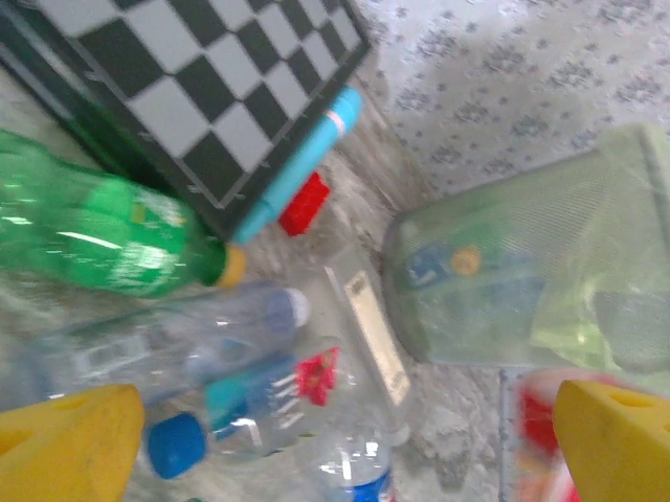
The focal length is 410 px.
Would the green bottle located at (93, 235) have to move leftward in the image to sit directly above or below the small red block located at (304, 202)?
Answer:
no
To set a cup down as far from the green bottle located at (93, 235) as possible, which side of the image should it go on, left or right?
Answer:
right
